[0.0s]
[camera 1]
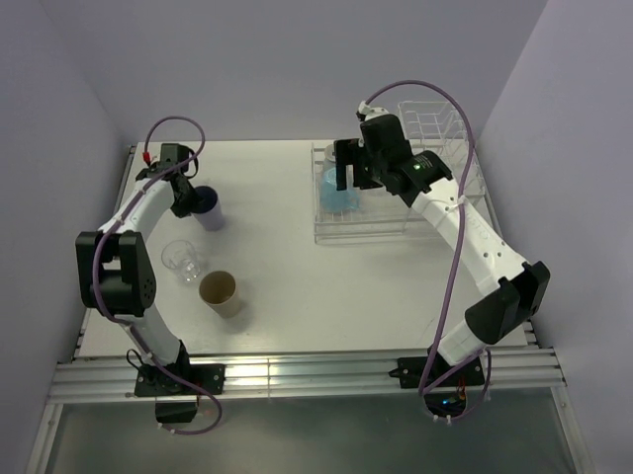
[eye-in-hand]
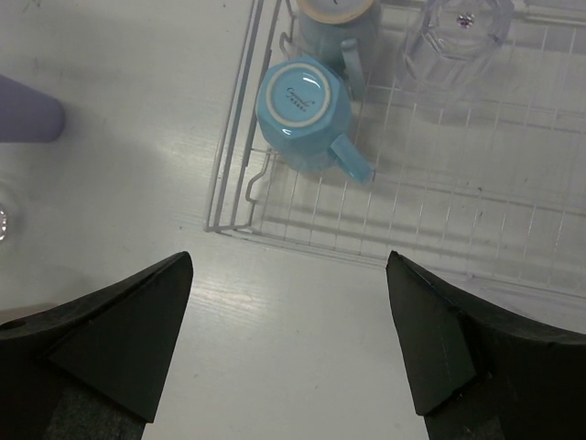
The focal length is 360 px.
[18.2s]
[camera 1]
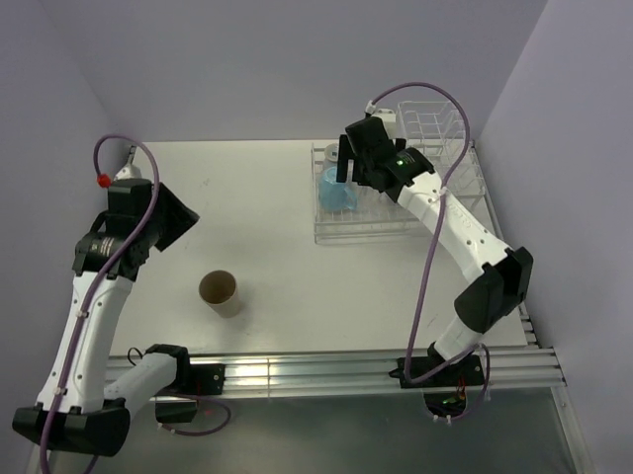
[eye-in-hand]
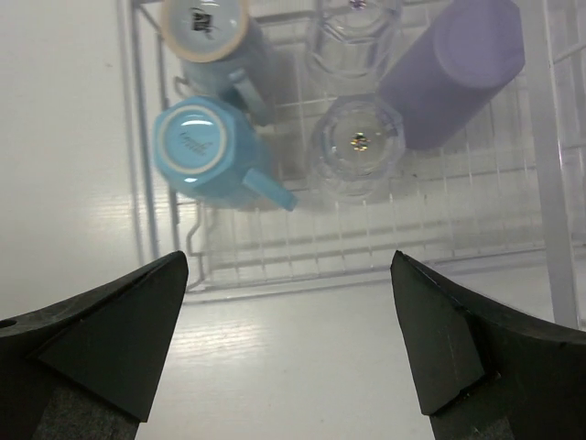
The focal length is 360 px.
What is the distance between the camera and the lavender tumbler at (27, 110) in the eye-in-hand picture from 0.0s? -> The depth at the lavender tumbler at (27, 110) in the eye-in-hand picture from 0.0s is 16.5 inches.
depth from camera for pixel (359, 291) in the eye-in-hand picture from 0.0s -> From where the picture was taken, pixel (359, 291) in the eye-in-hand picture from 0.0s is about 16.1 inches away.
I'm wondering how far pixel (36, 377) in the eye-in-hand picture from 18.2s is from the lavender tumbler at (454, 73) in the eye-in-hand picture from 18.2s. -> The 3D distance between the lavender tumbler at (454, 73) in the eye-in-hand picture from 18.2s and pixel (36, 377) in the eye-in-hand picture from 18.2s comes to 9.5 inches.
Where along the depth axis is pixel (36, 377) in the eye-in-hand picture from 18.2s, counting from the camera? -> Seen from the camera, pixel (36, 377) in the eye-in-hand picture from 18.2s lies at a depth of 2.7 inches.
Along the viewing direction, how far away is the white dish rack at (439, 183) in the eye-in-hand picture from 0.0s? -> The photo places the white dish rack at (439, 183) in the eye-in-hand picture from 0.0s at a depth of 15.7 inches.
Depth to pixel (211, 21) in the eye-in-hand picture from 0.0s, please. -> Pixel (211, 21) in the eye-in-hand picture from 0.0s has a depth from the camera of 16.9 inches.
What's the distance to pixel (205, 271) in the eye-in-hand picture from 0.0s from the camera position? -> Pixel (205, 271) in the eye-in-hand picture from 0.0s is at a depth of 16.9 inches.
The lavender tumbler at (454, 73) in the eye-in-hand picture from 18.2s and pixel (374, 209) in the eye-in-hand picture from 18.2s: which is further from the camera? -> When the lavender tumbler at (454, 73) in the eye-in-hand picture from 18.2s and pixel (374, 209) in the eye-in-hand picture from 18.2s are compared by camera distance, the farther is pixel (374, 209) in the eye-in-hand picture from 18.2s.
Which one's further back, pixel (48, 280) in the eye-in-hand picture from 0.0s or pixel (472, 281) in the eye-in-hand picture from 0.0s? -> Of pixel (48, 280) in the eye-in-hand picture from 0.0s and pixel (472, 281) in the eye-in-hand picture from 0.0s, the one with the larger depth is pixel (48, 280) in the eye-in-hand picture from 0.0s.
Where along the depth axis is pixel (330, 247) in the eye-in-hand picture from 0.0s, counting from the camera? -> The photo places pixel (330, 247) in the eye-in-hand picture from 0.0s at a depth of 16.1 inches.
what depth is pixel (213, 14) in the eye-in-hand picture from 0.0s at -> The distance between the camera and pixel (213, 14) in the eye-in-hand picture from 0.0s comes out to 16.8 inches.
